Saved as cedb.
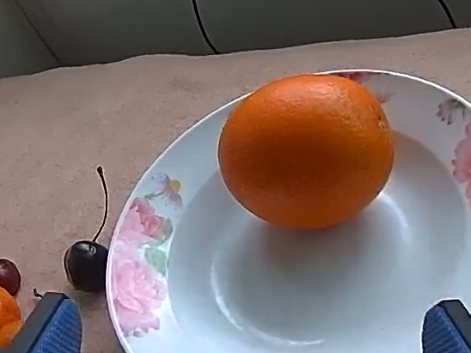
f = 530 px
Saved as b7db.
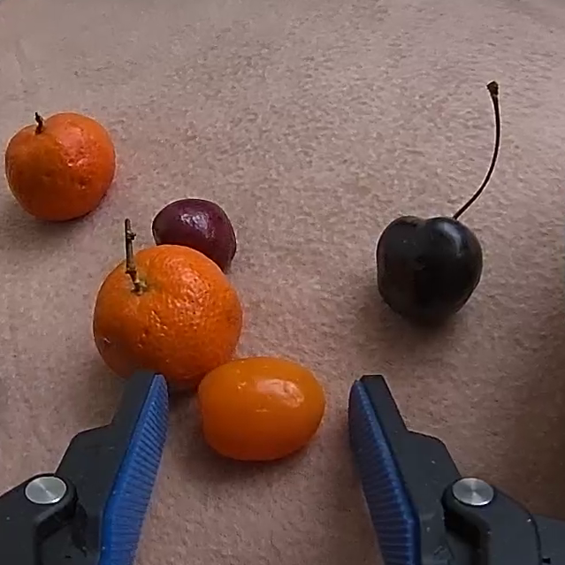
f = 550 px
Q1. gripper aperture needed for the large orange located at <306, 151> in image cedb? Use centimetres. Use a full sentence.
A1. The real-world width of the large orange located at <306, 151> in image cedb is close to 7.4 centimetres.

